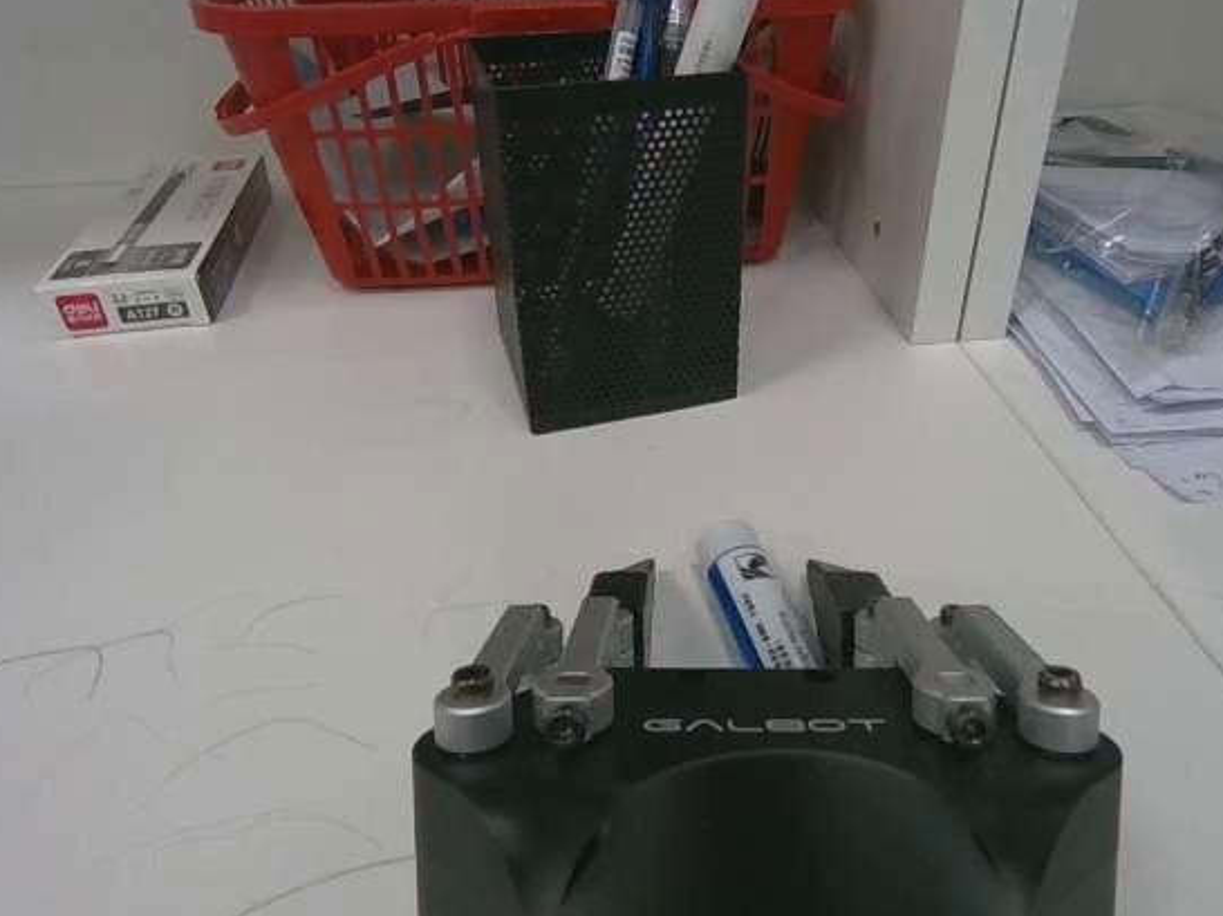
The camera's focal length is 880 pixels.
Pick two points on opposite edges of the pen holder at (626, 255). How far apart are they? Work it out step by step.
Real size: about 12.8 cm
Opposite edges: (603, 34), (644, 413)
Apparent size = sqrt((644 - 603)^2 + (413 - 34)^2) = 381 px
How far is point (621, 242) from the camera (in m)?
0.26
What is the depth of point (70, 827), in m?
0.17
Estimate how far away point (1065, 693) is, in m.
0.12
